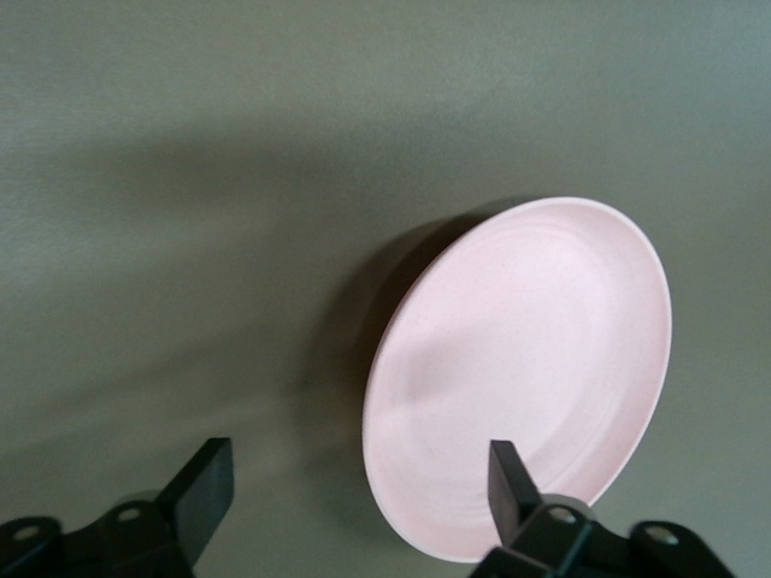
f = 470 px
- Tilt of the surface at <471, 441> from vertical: 89 degrees
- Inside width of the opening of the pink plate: 190 mm
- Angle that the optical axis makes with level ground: 63 degrees
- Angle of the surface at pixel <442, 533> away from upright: 43 degrees
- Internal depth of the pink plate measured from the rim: 26 mm
